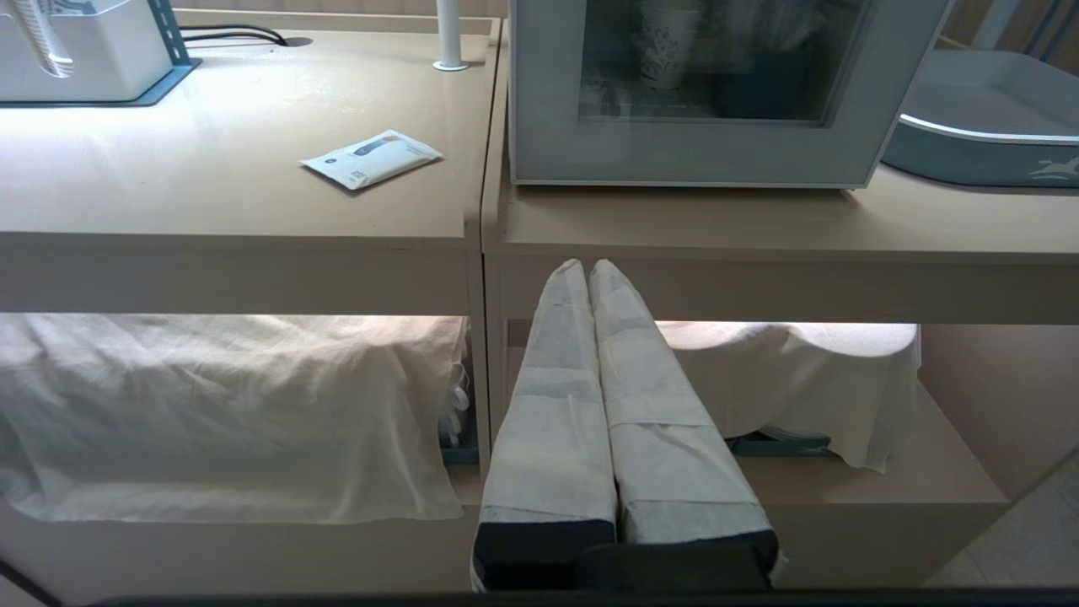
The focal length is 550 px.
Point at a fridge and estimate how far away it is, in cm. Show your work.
Position in the image: (539, 101)
Edges: (511, 94), (906, 94)
Apparent size = 906 - 511 = 395 px
True size ≈ 37.5 cm
Distance from the camera = focal length × true size / apparent size = 550 × 37.5 / 395 = 52.2 cm
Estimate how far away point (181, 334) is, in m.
0.835
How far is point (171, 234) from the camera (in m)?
0.499
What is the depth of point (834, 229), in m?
0.550
